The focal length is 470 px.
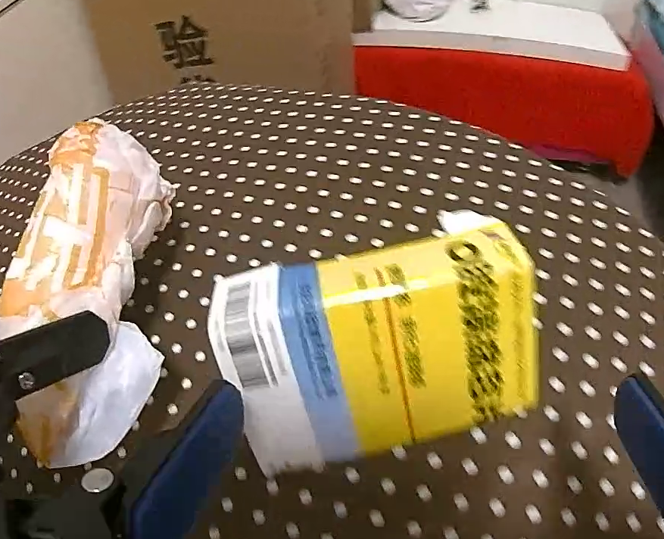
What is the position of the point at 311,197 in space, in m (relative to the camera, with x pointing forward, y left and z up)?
(0.223, 0.010, 0.034)

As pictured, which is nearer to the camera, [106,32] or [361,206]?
[361,206]

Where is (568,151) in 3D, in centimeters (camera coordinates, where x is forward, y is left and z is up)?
(110.4, -62.3, 31.7)

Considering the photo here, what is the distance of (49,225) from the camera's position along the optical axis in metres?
0.15

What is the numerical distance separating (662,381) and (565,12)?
51.98 inches

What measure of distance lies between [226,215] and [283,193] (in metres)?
0.03

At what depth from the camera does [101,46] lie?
0.77 m

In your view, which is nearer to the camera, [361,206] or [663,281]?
[663,281]

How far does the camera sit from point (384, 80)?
107.3cm

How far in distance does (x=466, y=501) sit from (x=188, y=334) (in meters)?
0.12

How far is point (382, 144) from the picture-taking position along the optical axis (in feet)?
0.79

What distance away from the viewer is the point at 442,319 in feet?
0.42

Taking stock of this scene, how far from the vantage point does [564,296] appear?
0.557 ft

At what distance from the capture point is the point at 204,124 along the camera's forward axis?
278 millimetres

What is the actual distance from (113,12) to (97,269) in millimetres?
794

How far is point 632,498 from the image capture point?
0.12 metres

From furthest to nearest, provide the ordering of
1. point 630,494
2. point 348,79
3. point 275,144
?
point 348,79, point 275,144, point 630,494

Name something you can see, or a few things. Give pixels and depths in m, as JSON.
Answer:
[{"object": "yellow carton", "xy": [404, 350], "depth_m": 0.130}]
